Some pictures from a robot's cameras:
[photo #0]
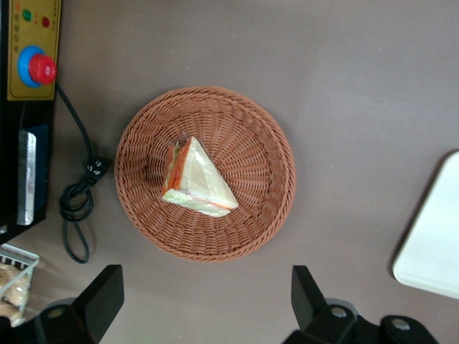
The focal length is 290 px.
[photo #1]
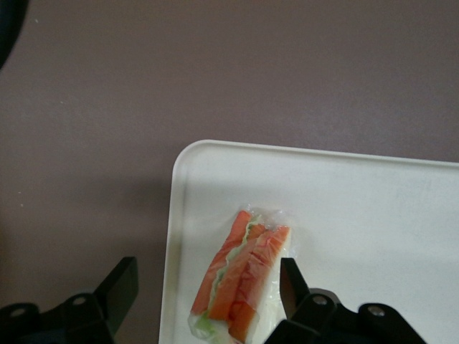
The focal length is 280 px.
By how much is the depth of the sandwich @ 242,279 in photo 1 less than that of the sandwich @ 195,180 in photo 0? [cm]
21.7 cm

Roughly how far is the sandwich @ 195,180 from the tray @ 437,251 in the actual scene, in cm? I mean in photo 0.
Approximately 46.3 cm

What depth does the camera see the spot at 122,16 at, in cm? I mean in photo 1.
Approximately 27.9 cm

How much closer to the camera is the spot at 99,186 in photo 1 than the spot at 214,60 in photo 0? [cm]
17.3 cm

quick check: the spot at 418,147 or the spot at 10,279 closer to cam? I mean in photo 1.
The spot at 418,147

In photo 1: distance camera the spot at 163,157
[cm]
Approximately 27.9 cm

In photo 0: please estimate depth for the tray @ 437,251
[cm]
Approximately 51.8 cm

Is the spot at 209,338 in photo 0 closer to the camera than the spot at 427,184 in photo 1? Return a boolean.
False

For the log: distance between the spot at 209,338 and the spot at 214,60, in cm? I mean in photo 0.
Approximately 56.2 cm

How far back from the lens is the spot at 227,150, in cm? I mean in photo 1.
Approximately 26.7 cm

